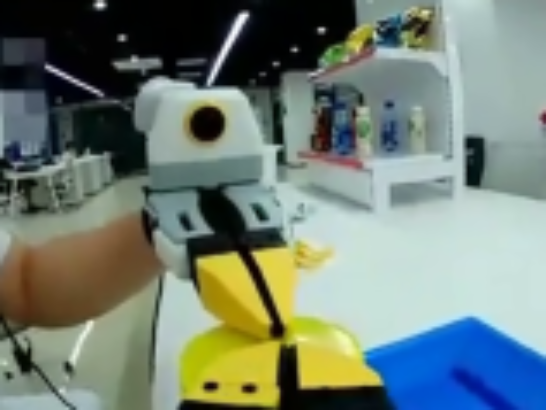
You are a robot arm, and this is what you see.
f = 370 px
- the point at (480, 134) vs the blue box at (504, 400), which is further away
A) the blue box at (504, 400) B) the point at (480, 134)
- B)
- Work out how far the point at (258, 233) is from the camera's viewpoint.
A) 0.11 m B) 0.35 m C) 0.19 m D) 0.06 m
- C)
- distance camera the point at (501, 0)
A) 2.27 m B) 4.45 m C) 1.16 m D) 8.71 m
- A)
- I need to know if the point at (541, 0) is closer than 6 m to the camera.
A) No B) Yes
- B)
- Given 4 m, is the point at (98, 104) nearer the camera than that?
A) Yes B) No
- B)
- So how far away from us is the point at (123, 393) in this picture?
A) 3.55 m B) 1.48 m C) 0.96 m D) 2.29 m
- B)
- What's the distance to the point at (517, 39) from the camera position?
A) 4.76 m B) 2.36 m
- B)
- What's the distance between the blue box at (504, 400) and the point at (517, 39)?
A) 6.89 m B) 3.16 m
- B)
